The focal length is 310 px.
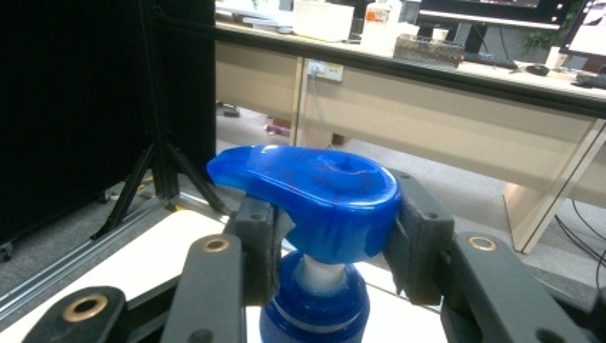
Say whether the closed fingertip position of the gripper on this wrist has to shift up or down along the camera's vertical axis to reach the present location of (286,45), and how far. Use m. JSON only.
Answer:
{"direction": "up", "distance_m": 0.397}

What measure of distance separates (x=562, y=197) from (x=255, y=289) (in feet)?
5.267

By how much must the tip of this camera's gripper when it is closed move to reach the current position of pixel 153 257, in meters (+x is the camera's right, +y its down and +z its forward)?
(-0.199, 0.104, 0.283)

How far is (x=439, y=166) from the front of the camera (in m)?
2.147

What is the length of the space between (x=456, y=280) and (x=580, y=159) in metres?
1.513

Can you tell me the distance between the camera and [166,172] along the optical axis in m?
1.379

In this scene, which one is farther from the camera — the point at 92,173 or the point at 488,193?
the point at 488,193

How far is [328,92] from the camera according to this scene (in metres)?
1.488

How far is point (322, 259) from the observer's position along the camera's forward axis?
8.4cm

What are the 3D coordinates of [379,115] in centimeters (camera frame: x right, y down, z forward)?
(35.0, -25.8, 141.5)

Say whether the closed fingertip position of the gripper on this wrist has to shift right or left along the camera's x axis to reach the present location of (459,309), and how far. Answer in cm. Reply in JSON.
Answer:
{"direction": "right", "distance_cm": 2.6}

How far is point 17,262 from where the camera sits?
1.136 m

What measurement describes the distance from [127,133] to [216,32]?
604mm

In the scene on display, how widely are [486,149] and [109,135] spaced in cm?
154.3

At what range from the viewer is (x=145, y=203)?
55.46 inches

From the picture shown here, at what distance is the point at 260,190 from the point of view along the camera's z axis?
0.086m

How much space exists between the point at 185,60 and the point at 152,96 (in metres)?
0.184

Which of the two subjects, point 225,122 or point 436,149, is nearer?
point 436,149

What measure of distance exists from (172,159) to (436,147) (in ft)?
3.843

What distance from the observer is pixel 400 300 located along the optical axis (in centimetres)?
37.2

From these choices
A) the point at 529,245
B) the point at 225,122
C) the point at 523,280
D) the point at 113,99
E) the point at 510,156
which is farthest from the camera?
the point at 225,122

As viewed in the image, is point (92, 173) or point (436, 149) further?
point (436, 149)

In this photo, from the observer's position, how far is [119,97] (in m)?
1.184

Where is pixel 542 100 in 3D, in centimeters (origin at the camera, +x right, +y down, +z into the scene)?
(59.6, -17.7, 76.7)

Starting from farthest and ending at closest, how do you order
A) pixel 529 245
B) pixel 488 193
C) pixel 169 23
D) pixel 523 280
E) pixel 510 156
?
pixel 488 193 > pixel 529 245 > pixel 510 156 > pixel 169 23 > pixel 523 280

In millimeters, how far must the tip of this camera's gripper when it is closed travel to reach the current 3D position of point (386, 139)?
1402

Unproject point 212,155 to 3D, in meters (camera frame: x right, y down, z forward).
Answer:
(-0.387, -0.071, 1.330)
